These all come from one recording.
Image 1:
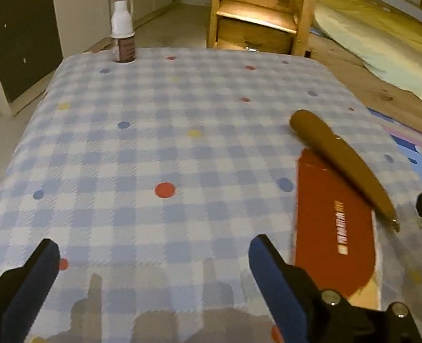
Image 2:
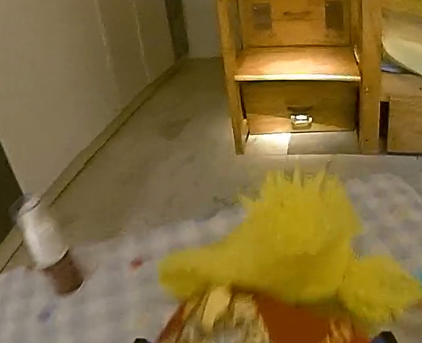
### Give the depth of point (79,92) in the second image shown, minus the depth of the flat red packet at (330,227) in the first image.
132.2 centimetres

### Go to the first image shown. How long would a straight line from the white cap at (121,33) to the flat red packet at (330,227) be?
approximately 32.3 centimetres

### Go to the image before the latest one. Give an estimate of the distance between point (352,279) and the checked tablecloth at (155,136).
approximately 19.8 centimetres

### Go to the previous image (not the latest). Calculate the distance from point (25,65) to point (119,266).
approximately 108.0 centimetres

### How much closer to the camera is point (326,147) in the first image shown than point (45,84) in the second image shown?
106.6 centimetres

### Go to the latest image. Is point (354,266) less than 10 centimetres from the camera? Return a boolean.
false

